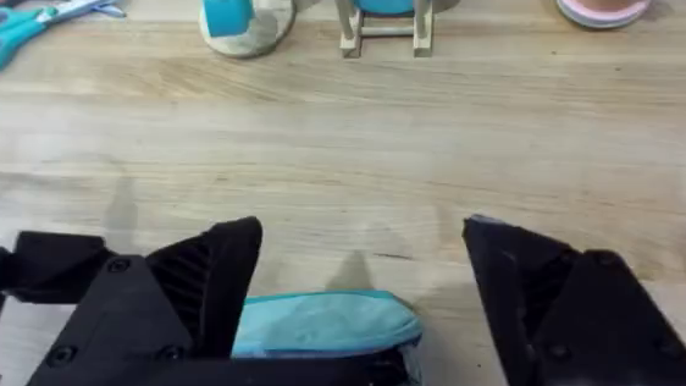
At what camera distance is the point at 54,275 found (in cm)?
31.3

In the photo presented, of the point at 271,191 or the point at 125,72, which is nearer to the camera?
the point at 271,191

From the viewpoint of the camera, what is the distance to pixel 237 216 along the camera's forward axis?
0.404 meters

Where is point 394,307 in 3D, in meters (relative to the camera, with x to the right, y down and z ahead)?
(0.036, 0.080, 0.311)

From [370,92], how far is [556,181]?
7.05 inches

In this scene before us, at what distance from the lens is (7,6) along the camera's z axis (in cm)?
53.7

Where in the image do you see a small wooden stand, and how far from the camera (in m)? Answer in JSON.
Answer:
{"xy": [388, 27], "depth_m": 0.420}

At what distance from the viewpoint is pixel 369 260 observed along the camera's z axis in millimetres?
368

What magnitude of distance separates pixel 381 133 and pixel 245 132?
0.425 feet

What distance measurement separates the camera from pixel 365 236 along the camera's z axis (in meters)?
0.374

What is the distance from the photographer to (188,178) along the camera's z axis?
0.426 metres

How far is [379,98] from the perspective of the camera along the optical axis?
410 mm

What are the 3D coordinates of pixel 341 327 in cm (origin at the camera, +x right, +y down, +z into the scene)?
(-0.1, 8.9, 29.3)

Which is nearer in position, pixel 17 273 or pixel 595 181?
pixel 17 273

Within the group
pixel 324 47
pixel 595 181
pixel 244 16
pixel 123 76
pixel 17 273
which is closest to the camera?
pixel 17 273

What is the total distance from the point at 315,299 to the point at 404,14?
0.280 meters

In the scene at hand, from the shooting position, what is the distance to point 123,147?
0.451 meters

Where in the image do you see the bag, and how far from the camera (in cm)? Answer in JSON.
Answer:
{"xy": [324, 325], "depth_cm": 29.7}

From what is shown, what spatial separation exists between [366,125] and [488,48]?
132 mm
